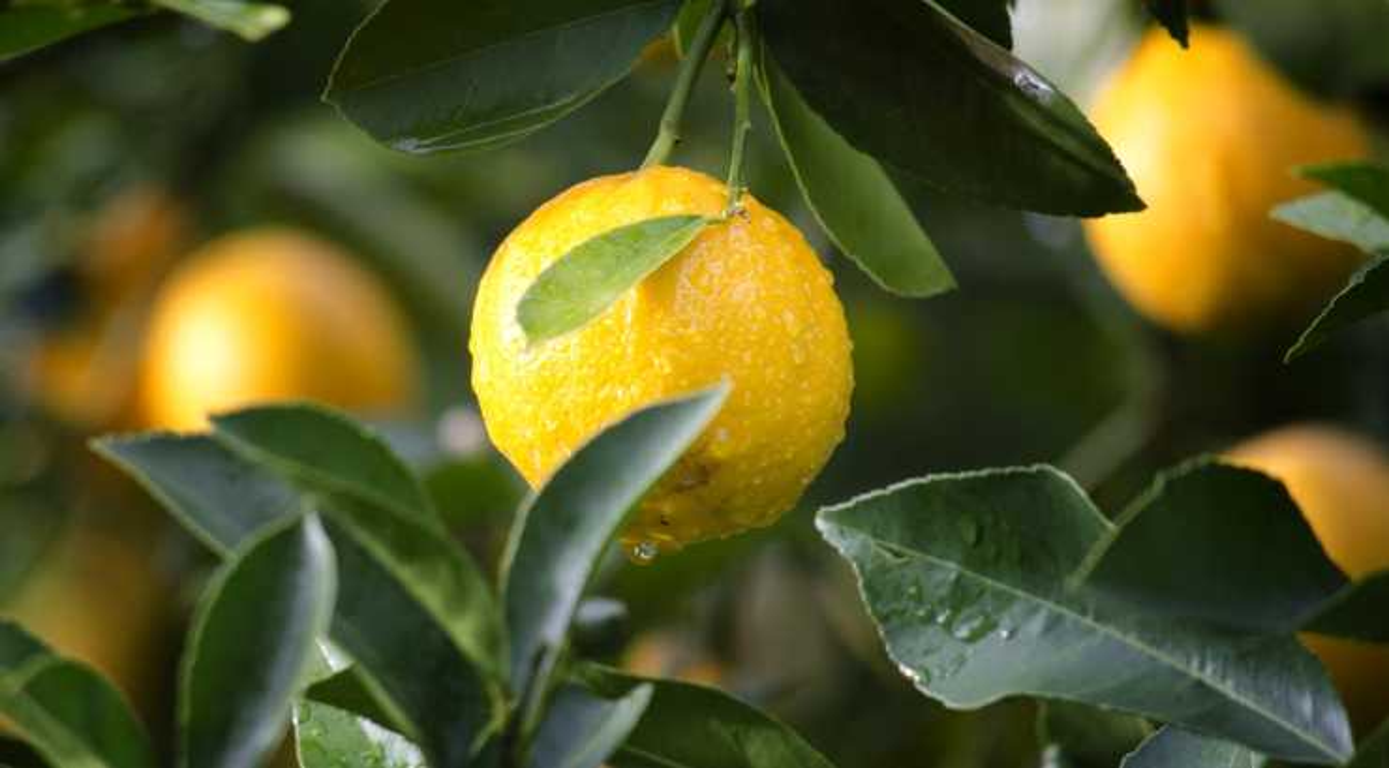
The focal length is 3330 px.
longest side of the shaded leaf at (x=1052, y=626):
3.8 in
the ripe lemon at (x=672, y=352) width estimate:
2.6 in
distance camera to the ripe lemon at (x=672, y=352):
22.3 in
